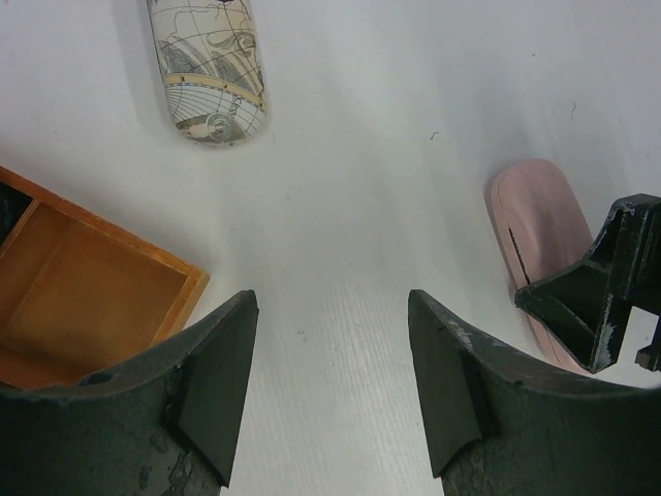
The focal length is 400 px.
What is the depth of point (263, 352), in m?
0.26
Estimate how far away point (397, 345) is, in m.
0.28
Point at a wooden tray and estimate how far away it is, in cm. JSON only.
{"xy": [93, 279], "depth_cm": 23.9}
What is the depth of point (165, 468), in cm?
6.9
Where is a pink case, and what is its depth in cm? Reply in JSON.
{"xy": [537, 217], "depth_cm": 30.8}
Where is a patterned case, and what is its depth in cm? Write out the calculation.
Position in the image: (212, 72)
Endpoints: (162, 78), (258, 59)
Size in the image = √((258 - 162)² + (78 - 59)²) = 98 px
Real size ≈ 5.9 cm
Depth = focal length × real size / size in the image = 400 × 5.9 / 98 = 24.1 cm
